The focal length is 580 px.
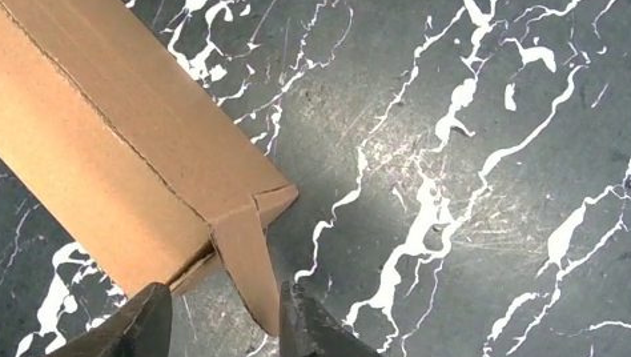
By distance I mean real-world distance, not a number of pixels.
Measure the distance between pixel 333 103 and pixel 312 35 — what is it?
0.03m

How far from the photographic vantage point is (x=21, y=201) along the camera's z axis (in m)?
0.27

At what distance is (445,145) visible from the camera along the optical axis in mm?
264

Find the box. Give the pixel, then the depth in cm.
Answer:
[44, 100], 17.6 cm

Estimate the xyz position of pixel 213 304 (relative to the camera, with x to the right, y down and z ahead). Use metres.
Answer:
(-0.049, 0.060, 0.267)

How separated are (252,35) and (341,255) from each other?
108 mm

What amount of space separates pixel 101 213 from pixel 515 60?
0.610 feet

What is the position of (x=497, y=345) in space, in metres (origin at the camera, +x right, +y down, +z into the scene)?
(0.080, 0.075, 0.262)

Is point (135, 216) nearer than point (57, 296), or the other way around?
point (135, 216)

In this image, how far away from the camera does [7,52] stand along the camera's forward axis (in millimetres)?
177

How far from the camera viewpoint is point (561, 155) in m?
0.26

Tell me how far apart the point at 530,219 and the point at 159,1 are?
0.19 m

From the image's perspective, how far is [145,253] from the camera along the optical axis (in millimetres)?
175

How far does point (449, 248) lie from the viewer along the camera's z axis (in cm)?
26.3

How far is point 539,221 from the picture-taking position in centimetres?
26.2

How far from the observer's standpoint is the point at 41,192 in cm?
17.8

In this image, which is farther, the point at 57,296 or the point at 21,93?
the point at 57,296

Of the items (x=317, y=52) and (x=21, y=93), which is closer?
(x=21, y=93)
